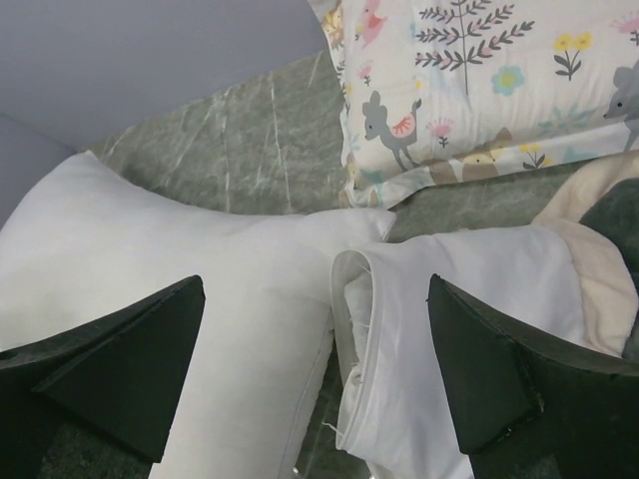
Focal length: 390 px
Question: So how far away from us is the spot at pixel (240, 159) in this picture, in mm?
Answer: around 611 mm

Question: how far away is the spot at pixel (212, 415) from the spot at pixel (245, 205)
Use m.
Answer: around 0.334 m

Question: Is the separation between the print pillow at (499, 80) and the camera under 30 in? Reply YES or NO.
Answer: YES

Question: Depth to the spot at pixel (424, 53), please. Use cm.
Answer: around 38.3 cm

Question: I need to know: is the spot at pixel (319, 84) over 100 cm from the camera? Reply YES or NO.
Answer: NO

